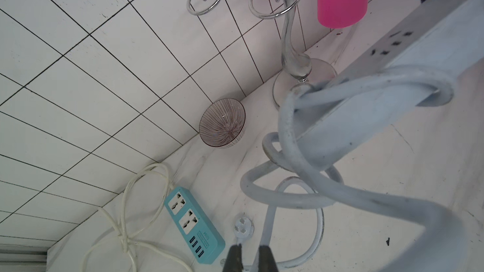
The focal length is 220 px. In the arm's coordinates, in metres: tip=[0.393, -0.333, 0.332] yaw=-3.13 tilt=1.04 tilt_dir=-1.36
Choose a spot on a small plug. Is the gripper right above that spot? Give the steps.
Small plug: at (243, 226)
Spot straight below the gripper: (311, 266)
Error right in the image ≈ -0.113 m
Error up in the image ≈ 0.061 m
Image right, in the arm's axes = (cos(yaw), sin(yaw)) = (cos(-3.13), sin(-3.13)) = (-1.000, -0.012)
Image up, in the arm's axes = (-sin(yaw), cos(yaw)) = (0.012, -1.000)
Move = error right · image right + error up · image up = -0.113 · (-1.000, -0.012) + 0.061 · (0.012, -1.000) = (0.114, -0.060) m
New position = tip + move = (0.393, -0.333) + (0.114, -0.060) = (0.507, -0.393) m
Length of the move = √(0.114² + (-0.060)²) = 0.129 m
Lined up (within 0.02 m)? 0.129 ≥ 0.02, so no
